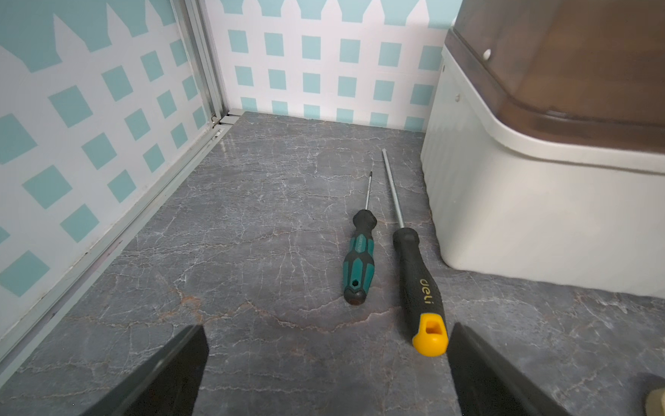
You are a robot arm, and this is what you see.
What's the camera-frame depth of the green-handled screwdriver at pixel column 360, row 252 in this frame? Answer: The camera is 21.3 cm from the green-handled screwdriver at pixel column 360, row 252.
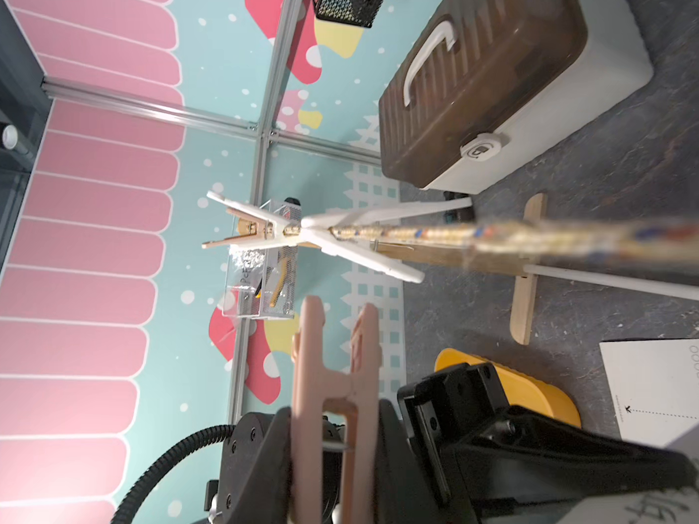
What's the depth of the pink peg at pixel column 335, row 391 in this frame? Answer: The camera is 8.1 cm from the pink peg at pixel column 335, row 391.
